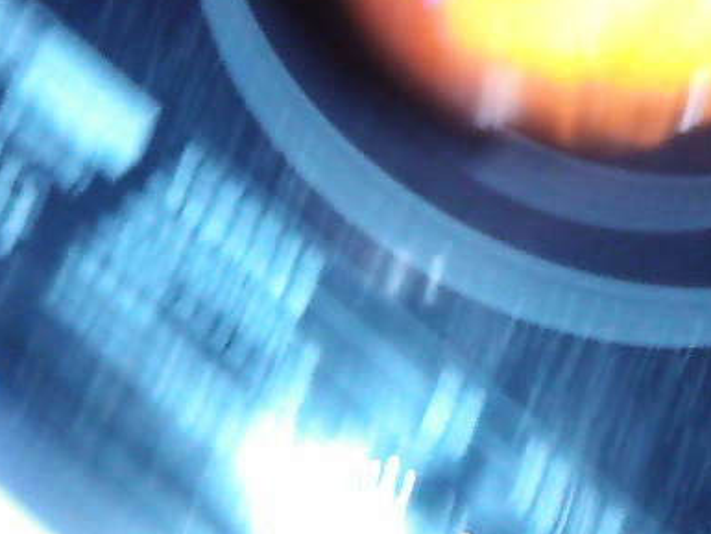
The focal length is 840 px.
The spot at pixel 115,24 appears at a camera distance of 14.5 centimetres.
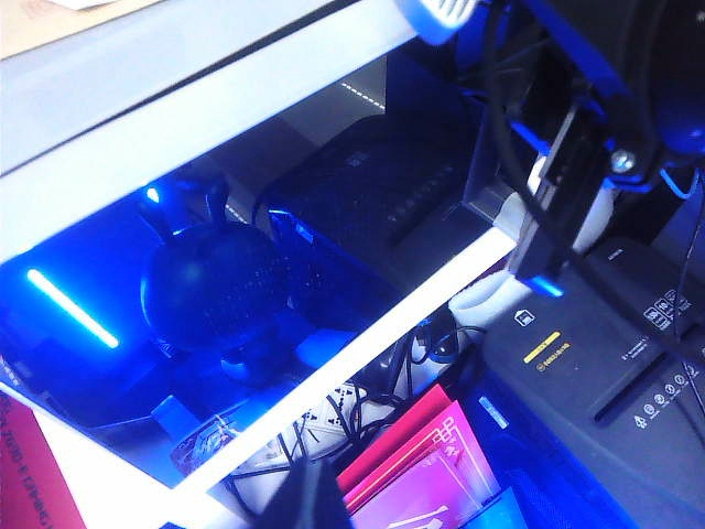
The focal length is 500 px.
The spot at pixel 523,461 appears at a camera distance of 65.0 centimetres.
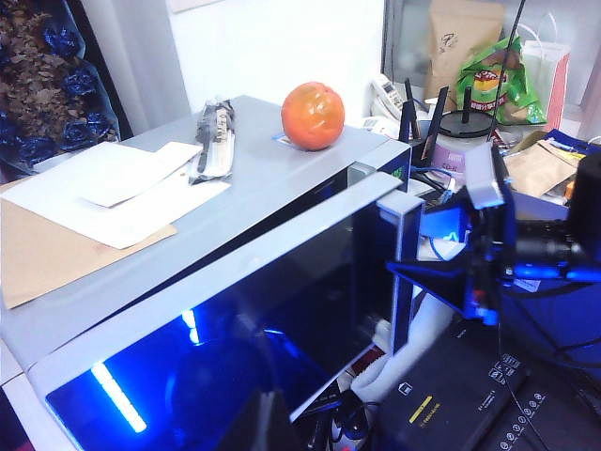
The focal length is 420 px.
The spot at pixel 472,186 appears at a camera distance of 35.2 centimetres.
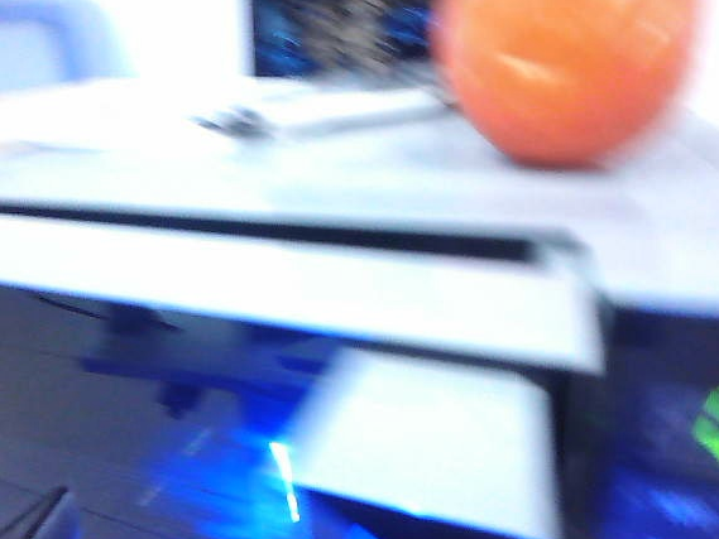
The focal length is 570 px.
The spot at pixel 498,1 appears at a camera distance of 15.7 centimetres.
